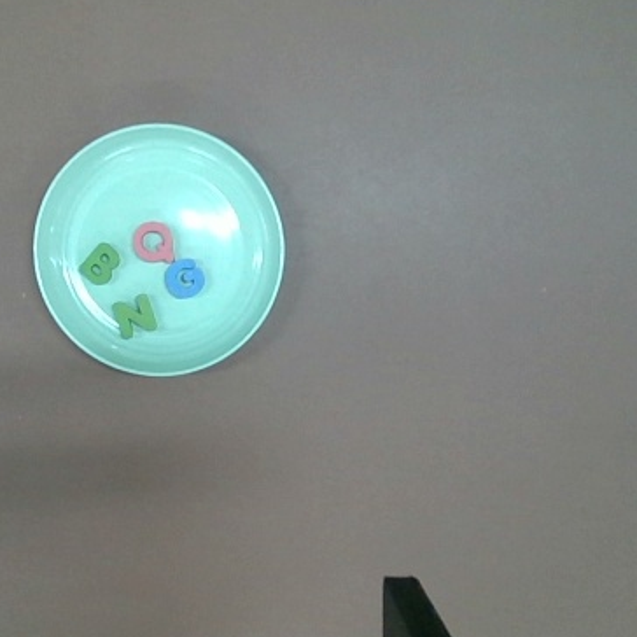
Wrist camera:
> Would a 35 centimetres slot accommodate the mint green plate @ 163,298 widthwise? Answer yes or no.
Yes.
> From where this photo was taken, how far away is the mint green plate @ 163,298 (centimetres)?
Along the camera's viewing axis, the mint green plate @ 163,298 is 56.1 centimetres out.
